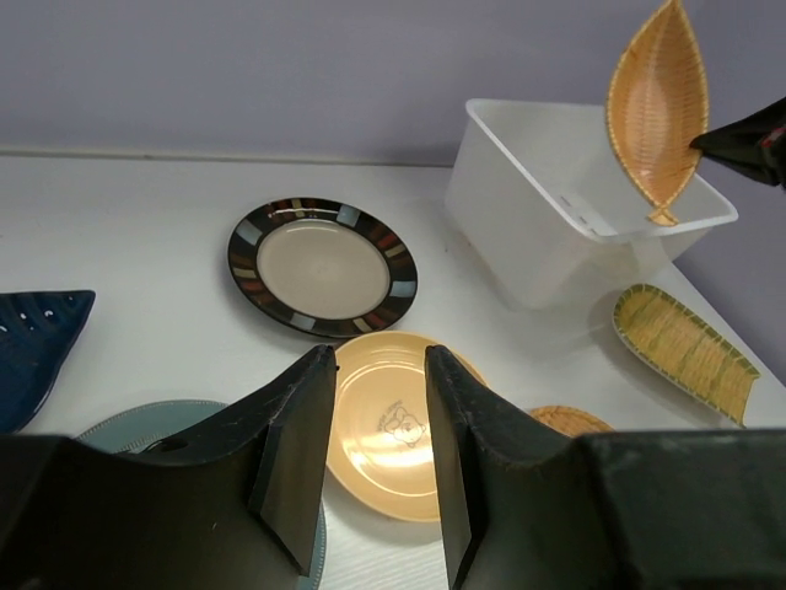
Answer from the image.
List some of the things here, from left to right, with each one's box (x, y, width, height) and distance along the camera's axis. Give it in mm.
- dark blue dish: [0, 290, 96, 144]; 395 mm
- teal plate: [77, 401, 250, 189]; 388 mm
- brown rimmed plate: [228, 197, 190, 141]; 568 mm
- yellow plate: [327, 331, 113, 191]; 455 mm
- white plastic bin: [446, 100, 292, 209]; 528 mm
- brown woven dish: [607, 0, 102, 226]; 523 mm
- brown woven dish: [614, 284, 146, 141]; 689 mm

